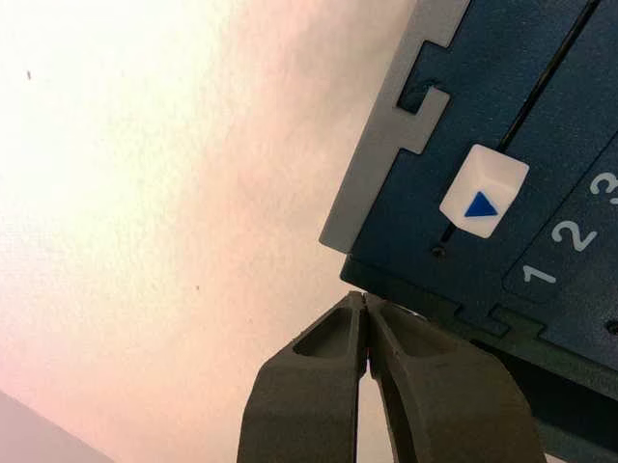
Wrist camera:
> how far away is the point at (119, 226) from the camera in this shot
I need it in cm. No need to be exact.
Close to 27 centimeters.
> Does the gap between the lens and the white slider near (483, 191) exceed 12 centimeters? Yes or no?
No
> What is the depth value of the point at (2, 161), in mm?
Roughly 265 millimeters from the viewpoint.
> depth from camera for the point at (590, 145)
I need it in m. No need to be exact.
Approximately 0.09 meters.
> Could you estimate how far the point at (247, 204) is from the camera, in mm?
Roughly 234 millimeters from the viewpoint.
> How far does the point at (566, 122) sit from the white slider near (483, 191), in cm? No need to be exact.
roughly 2 centimeters
